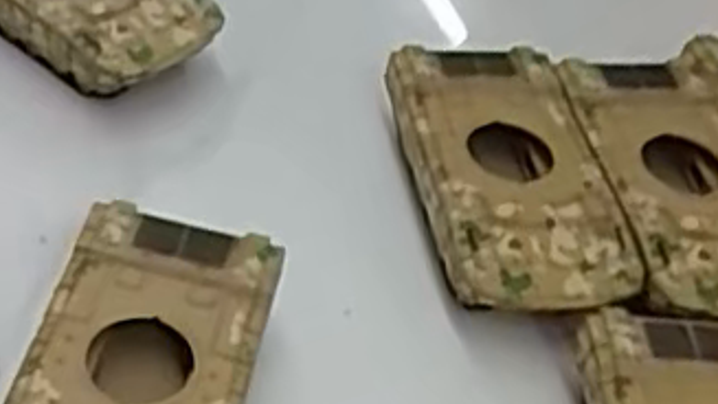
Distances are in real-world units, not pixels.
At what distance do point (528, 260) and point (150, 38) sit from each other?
0.129 metres

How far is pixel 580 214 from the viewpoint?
1.118 ft

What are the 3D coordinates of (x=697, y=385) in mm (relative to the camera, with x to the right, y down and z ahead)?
(79, 43, 303)

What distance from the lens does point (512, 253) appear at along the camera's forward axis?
32.8 centimetres

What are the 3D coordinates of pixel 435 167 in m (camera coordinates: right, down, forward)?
(0.021, -0.010, 0.346)

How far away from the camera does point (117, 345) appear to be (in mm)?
285

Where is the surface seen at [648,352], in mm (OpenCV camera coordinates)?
(69, 36, 308)

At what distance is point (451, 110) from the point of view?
0.362 m

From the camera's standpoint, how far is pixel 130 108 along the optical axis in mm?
376

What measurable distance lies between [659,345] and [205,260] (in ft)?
0.366

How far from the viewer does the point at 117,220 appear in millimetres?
306

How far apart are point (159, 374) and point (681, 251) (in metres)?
0.146

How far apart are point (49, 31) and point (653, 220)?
18.0 cm

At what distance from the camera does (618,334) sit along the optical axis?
0.311 metres

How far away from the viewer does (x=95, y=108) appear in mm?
374

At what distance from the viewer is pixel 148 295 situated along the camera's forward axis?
293mm
